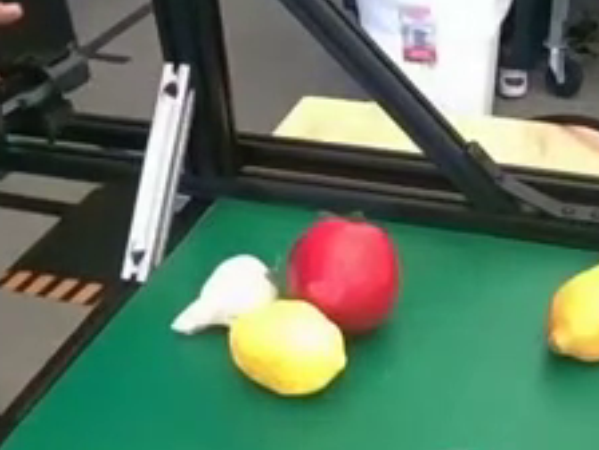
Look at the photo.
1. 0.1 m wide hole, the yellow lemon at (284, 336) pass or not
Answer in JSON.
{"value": true}
